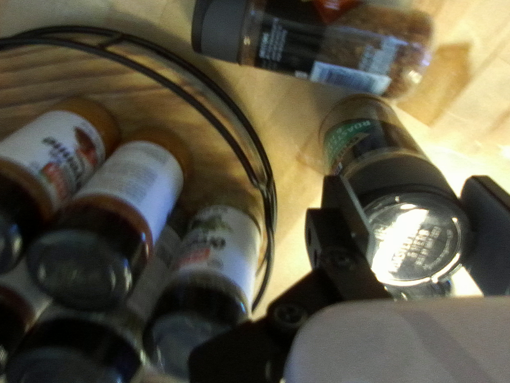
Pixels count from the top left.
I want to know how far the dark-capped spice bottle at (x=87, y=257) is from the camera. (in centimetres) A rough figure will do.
Around 16 centimetres.

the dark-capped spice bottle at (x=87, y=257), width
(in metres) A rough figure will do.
Something like 0.04 metres.

